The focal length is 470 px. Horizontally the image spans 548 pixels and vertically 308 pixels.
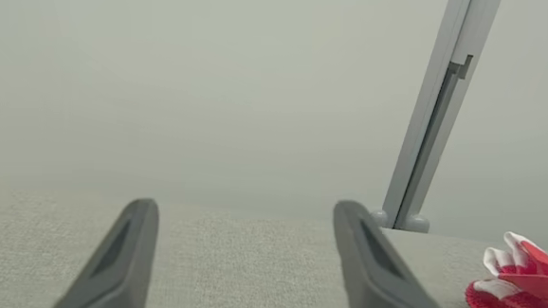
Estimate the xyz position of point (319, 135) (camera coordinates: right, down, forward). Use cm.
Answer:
(6.9, -2.9, 71.4)

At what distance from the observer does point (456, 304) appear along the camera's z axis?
1.130 ft

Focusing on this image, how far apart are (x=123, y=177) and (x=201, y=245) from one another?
1.330ft

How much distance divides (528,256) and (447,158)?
0.449 meters

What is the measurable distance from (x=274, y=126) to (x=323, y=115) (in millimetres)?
75

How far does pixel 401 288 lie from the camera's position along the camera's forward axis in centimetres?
8.0

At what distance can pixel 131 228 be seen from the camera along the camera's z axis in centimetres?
9.0

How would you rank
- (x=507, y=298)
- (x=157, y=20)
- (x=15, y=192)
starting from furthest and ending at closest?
(x=157, y=20) → (x=15, y=192) → (x=507, y=298)

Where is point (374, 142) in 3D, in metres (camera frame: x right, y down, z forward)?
(0.154, -0.018, 0.722)

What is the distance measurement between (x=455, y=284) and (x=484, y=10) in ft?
1.437

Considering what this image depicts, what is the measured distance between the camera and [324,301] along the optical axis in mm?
326

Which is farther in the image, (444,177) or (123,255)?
(444,177)

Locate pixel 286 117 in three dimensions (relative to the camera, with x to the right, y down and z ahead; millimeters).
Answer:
(20, -55, 703)

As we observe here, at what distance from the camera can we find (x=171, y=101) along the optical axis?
2.268 ft

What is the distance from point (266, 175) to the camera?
737 millimetres

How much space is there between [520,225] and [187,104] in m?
0.579

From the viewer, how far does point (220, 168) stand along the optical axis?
73.1 cm

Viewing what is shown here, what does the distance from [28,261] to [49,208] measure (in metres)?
0.090

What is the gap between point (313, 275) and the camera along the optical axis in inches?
14.02

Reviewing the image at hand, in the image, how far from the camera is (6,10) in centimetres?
64.4

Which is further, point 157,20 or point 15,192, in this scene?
point 157,20

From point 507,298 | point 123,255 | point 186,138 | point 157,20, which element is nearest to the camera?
point 123,255

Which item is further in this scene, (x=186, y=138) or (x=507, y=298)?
(x=186, y=138)
